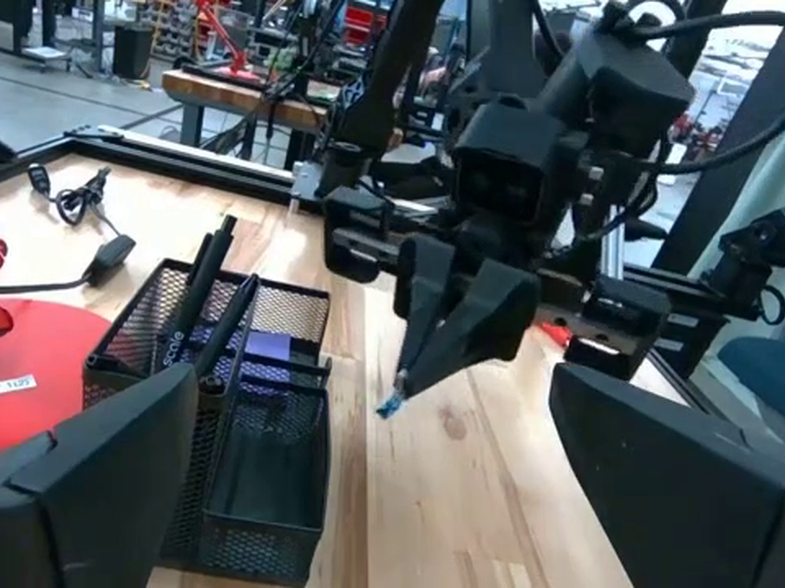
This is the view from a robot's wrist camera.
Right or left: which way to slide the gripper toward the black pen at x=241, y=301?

Easy: left.

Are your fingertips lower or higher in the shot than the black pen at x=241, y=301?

In the shot, the fingertips appear lower than the black pen at x=241, y=301.

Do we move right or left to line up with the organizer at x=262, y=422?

I'm going with left.

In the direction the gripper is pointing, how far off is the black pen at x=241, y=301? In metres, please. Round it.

It's 0.15 metres.

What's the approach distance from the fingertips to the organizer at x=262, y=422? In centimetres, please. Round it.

18 centimetres.

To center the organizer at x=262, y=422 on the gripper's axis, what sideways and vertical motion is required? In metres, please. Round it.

The gripper should go 0.06 metres left and 0.13 metres down.

